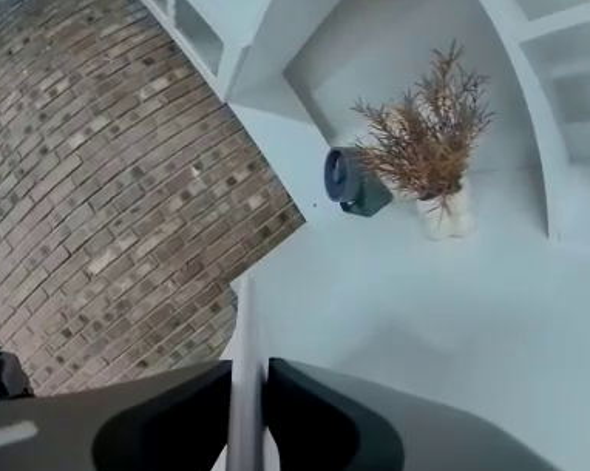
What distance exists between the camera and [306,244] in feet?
2.31

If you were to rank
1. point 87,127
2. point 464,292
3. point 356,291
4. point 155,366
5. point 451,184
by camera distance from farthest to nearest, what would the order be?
point 155,366
point 87,127
point 356,291
point 451,184
point 464,292

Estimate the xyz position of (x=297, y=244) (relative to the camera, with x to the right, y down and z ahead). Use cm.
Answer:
(0.8, 2.9, 74.3)

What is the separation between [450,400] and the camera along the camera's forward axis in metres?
0.18

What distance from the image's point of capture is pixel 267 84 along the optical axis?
0.75 meters

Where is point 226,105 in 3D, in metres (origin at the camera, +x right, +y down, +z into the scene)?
(-0.255, -0.513, 0.834)

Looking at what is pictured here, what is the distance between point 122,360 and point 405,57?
1345mm

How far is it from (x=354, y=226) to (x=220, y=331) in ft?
2.20

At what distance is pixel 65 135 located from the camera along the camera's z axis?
574 mm

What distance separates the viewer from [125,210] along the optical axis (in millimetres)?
698

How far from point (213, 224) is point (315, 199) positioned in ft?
1.28

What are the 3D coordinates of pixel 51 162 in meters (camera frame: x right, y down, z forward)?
(-0.851, -0.283, 0.558)

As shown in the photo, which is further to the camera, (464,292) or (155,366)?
(155,366)

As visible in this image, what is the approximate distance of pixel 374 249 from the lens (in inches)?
18.98

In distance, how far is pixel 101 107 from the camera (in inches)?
24.63

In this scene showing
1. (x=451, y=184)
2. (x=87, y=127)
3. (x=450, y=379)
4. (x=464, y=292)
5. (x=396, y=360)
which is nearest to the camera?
(x=450, y=379)

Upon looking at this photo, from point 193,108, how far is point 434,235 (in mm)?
873

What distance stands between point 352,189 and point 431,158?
293 mm

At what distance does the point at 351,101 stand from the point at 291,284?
0.60 meters

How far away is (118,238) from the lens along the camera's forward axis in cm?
68.9

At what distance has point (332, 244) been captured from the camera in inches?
23.96

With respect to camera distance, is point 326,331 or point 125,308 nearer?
point 326,331
